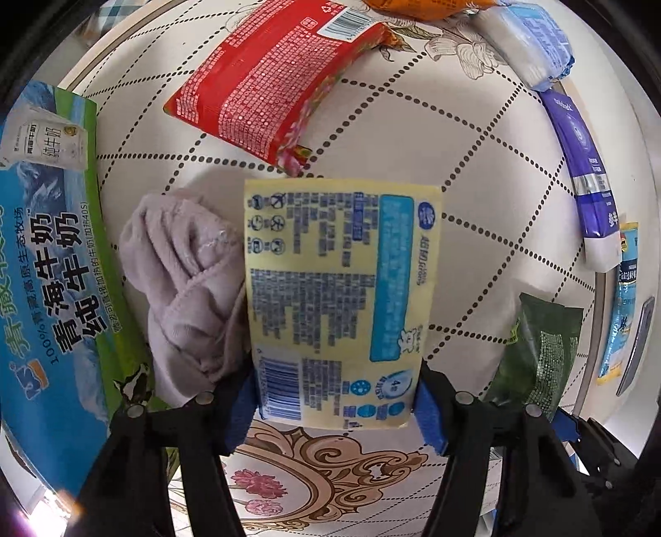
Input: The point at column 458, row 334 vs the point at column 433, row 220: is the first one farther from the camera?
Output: yes
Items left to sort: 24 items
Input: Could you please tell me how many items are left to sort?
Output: There are 24 items left to sort.
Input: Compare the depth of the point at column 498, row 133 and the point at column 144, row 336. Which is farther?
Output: Probably the point at column 144, row 336.
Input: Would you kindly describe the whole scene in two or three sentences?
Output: A wide-angle camera looks down at a round table covered with a cream cloth that has dotted diamond lines and an ornate floral design. A pale yellow pack with blue print sits in the middle, with a crumpled mauve-grey cloth and a large blue and green bag to its left. Red, purple, green and other packets lie around the table, and dark gripper fingers reach in from the bottom.
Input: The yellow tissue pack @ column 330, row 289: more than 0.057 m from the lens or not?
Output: yes
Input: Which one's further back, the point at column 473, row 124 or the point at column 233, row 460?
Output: The point at column 233, row 460 is further away.
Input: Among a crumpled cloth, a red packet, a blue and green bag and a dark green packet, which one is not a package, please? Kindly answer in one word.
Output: Cloth
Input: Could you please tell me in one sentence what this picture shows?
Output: It shows a pale yellow printed pack in front of a dark gripper on a patterned tabletop, with various snack-style packages and a crumpled cloth around it.
